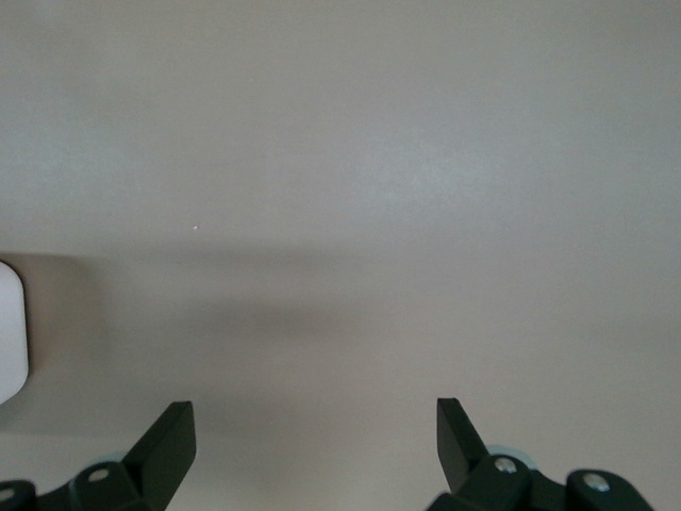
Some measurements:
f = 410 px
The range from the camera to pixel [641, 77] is 19.0 in.
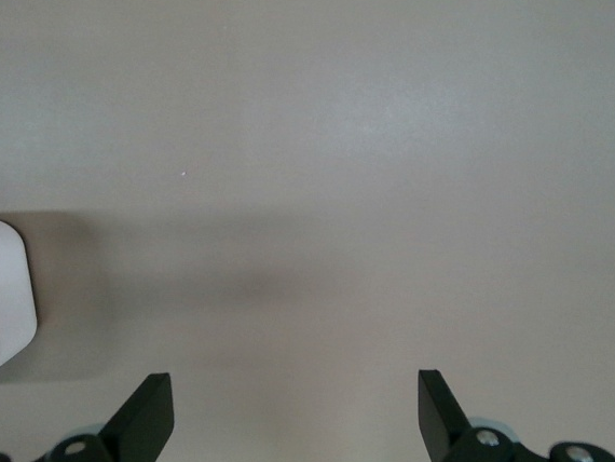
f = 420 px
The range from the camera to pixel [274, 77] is 21.3 in.
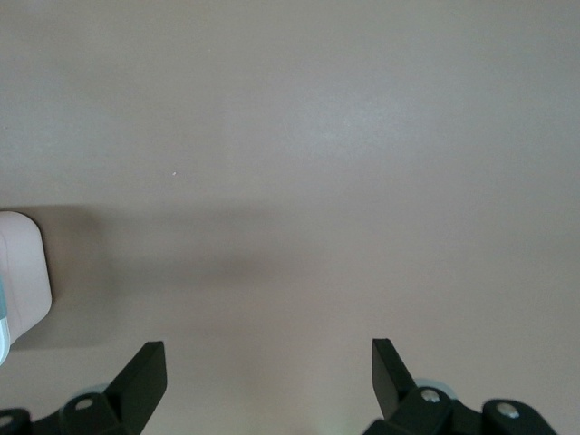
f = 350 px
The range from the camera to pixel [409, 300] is 23.7 in.
